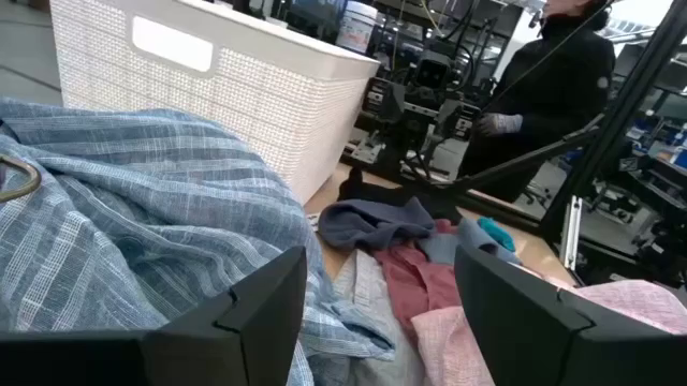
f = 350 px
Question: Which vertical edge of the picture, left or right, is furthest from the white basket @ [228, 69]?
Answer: right

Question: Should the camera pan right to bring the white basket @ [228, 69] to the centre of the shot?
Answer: no

